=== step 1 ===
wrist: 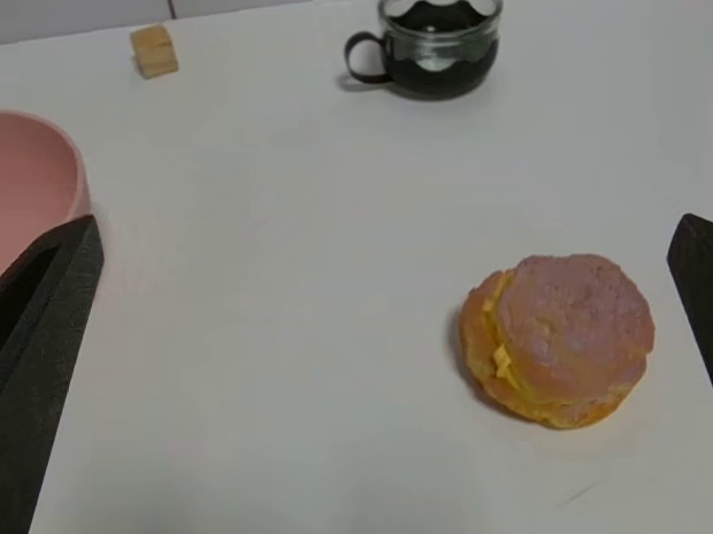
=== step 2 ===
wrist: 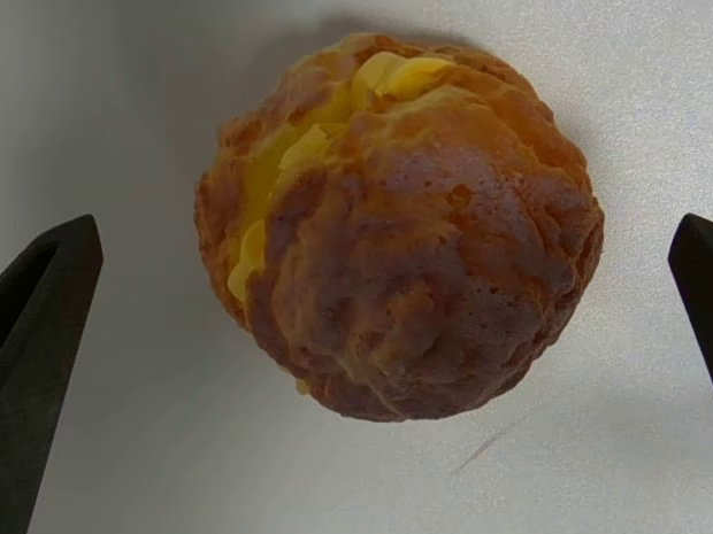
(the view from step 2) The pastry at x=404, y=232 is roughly 66 millimeters across.
